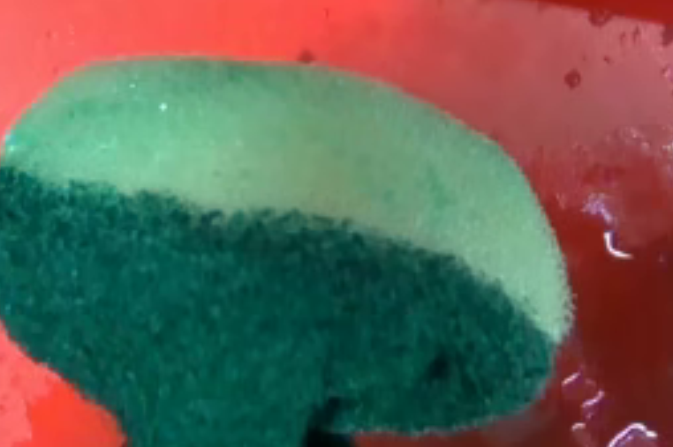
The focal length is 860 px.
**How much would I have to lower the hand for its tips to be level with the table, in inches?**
3.8 inches.

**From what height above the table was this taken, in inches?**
7.2 inches.

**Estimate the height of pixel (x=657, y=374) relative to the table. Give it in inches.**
0.0 inches.

